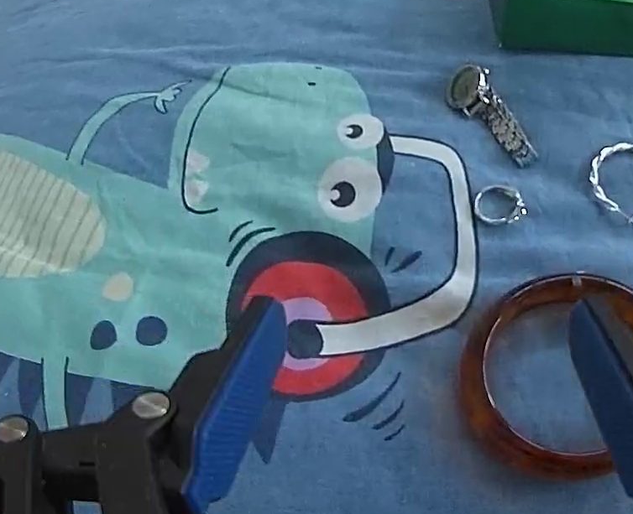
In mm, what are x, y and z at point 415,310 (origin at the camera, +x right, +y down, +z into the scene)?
(35, 20, 185)

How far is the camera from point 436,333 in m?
0.178

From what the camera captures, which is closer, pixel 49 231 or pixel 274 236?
pixel 274 236

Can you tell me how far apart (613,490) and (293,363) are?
0.382 ft

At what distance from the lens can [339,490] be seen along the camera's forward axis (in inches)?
6.10

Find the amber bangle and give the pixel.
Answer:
[567, 367]

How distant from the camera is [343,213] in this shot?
21.1cm

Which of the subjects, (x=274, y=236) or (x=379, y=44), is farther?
(x=379, y=44)

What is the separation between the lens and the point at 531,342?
16.7cm

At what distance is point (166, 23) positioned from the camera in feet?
1.015

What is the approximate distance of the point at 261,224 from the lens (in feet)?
0.708

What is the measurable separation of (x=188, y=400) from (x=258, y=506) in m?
0.089

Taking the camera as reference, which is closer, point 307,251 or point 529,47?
point 307,251

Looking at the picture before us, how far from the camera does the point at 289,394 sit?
175mm

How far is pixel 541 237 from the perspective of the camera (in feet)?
0.620

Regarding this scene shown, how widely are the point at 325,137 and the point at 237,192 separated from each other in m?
0.047

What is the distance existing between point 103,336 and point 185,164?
0.090m

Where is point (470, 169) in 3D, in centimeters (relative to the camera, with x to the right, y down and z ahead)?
(6.6, -3.7, 21.2)
